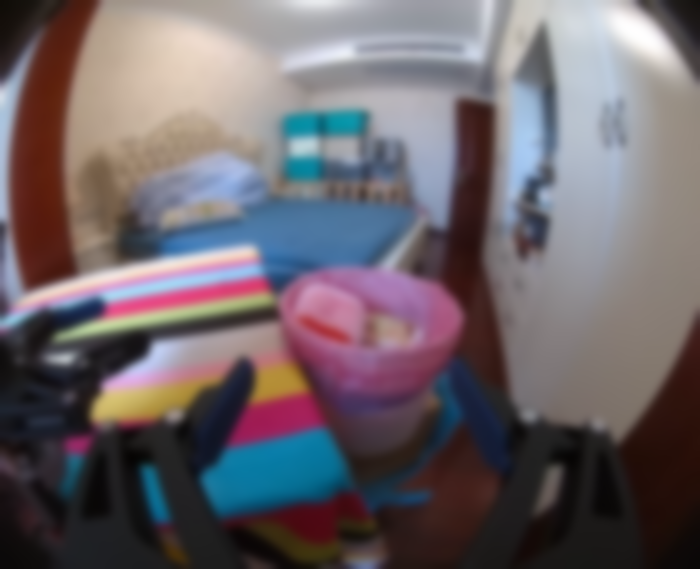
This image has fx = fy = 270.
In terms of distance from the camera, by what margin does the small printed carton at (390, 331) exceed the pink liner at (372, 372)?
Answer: 6.3 in.
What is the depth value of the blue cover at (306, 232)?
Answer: 50.1 in.
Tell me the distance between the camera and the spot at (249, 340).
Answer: 11.9 in.
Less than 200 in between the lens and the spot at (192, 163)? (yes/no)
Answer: Yes.
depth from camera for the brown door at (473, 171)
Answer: 126.8 in.
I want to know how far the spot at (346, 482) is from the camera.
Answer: 6.8 in.
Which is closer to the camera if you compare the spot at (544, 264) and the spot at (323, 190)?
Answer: The spot at (544, 264).
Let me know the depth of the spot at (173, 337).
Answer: 11.4 in.
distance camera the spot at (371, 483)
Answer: 18.2 in.
